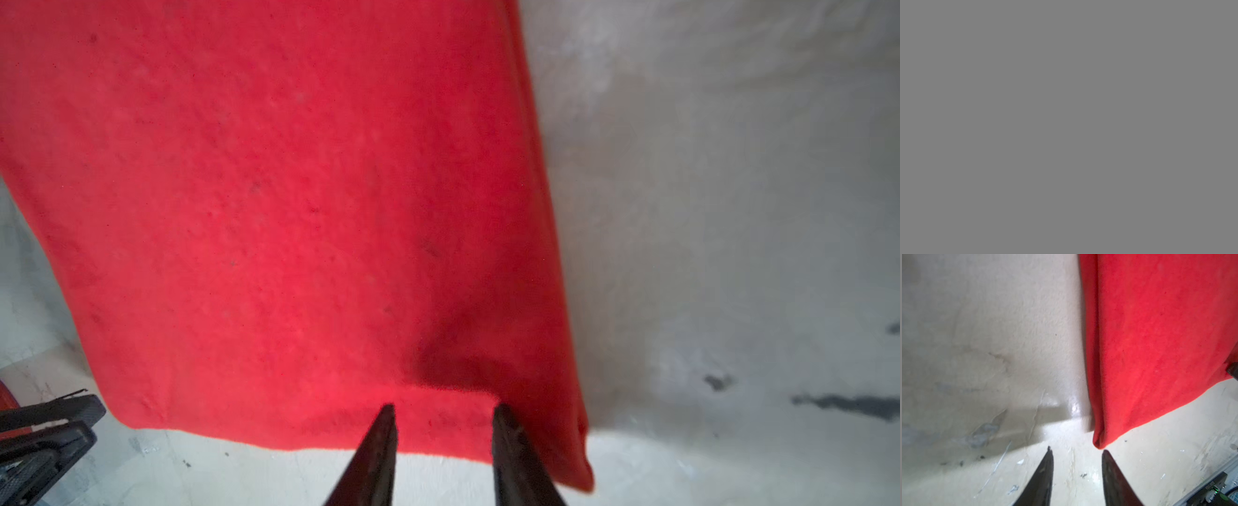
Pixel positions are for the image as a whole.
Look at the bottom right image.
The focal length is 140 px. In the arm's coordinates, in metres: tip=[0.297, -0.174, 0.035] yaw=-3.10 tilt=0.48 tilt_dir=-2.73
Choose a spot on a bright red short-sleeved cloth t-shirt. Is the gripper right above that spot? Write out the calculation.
Bright red short-sleeved cloth t-shirt: at (1167, 330)
Going straight down, the gripper lands at: (1064, 435)
Offset right in the image ≈ 0.090 m
Offset up in the image ≈ 0.076 m
Image right, in the arm's axes = (cos(yaw), sin(yaw)) = (cos(-3.10), sin(-3.10)) = (-0.999, -0.042)
Image up, in the arm's axes = (-sin(yaw), cos(yaw)) = (0.042, -0.999)
Move = offset right × image right + offset up × image up = 0.090 × (-0.999, -0.042) + 0.076 × (0.042, -0.999) = (-0.087, -0.080) m
Target = tip + move = (0.297, -0.174) + (-0.087, -0.080) = (0.210, -0.254) m
Distance to move = √((-0.087)² + (-0.080)²) = 0.118 m
Lined up (within 0.02 m)? 0.118 ≥ 0.02, so no
